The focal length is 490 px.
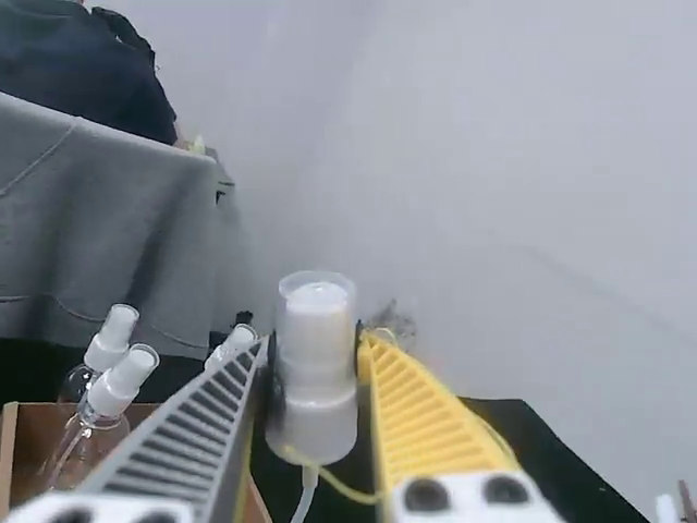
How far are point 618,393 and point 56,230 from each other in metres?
0.818

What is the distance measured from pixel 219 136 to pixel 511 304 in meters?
1.070

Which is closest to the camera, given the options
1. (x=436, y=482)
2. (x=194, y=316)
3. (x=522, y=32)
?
(x=436, y=482)

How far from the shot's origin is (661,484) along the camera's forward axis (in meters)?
0.703

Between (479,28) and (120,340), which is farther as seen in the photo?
(479,28)

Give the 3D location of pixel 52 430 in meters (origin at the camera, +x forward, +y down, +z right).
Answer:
(0.350, 0.124, -0.200)

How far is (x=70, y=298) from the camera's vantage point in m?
0.617

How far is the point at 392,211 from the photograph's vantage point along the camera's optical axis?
1149 millimetres

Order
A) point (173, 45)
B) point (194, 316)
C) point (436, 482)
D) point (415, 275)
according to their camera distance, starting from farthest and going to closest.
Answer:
point (173, 45) → point (415, 275) → point (194, 316) → point (436, 482)

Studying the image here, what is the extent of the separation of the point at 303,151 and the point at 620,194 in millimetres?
868

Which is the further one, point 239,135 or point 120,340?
point 239,135

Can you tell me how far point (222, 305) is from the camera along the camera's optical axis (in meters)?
1.709

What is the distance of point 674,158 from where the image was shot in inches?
27.76

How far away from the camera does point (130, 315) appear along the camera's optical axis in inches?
12.64

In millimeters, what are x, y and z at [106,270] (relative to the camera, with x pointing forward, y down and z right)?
(626, 20, -290)

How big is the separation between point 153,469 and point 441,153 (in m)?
1.034

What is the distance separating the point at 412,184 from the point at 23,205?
0.771 m

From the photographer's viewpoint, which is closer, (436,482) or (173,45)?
(436,482)

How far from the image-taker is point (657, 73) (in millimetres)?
728

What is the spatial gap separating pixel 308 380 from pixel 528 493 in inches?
2.24

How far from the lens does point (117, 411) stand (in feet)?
0.927

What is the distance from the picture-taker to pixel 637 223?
74.5 cm

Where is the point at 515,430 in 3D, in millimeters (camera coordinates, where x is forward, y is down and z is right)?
(737, 261, 266)
